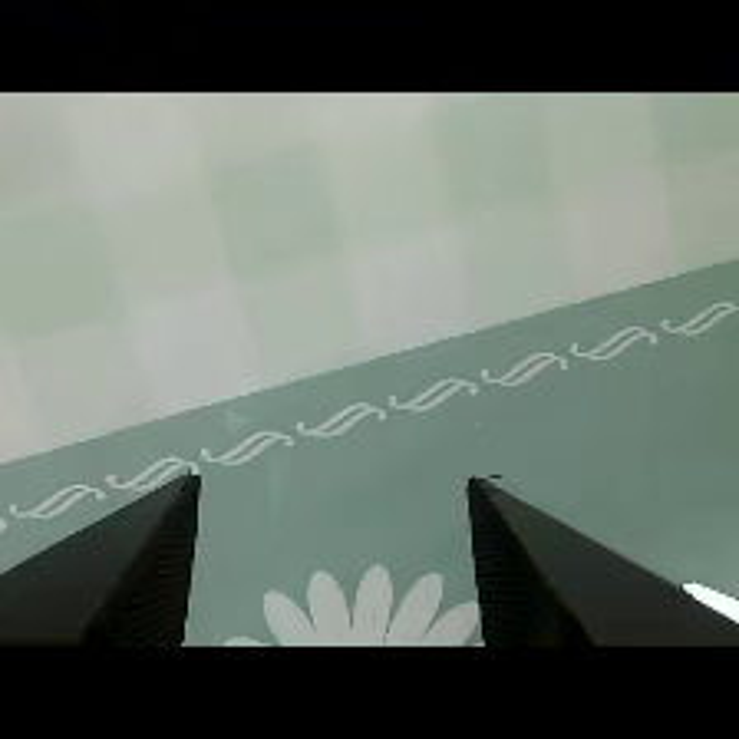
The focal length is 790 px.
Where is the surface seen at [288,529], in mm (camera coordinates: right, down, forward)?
(-20, 54, 290)

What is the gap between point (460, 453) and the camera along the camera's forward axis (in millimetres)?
292

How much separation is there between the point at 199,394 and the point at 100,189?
76 millimetres

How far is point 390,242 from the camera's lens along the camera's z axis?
27.6 cm

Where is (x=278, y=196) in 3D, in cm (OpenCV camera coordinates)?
(-2.2, -6.3, 26.9)

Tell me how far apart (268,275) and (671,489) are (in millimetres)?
172

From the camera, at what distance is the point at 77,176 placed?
26.2cm

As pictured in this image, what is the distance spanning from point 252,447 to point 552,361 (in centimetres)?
11.3

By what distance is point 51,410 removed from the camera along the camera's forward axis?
0.27 meters

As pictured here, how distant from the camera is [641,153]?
0.915 ft

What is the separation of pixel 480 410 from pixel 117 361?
5.12 inches

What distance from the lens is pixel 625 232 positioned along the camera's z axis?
283 mm

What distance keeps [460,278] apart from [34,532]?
0.18 metres

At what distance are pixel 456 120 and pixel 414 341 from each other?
7.7 centimetres

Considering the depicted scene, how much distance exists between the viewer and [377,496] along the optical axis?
291 mm

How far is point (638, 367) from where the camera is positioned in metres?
0.29

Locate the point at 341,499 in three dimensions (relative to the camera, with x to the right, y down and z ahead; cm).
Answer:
(-0.1, 4.3, 29.0)

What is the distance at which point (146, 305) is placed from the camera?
0.27m
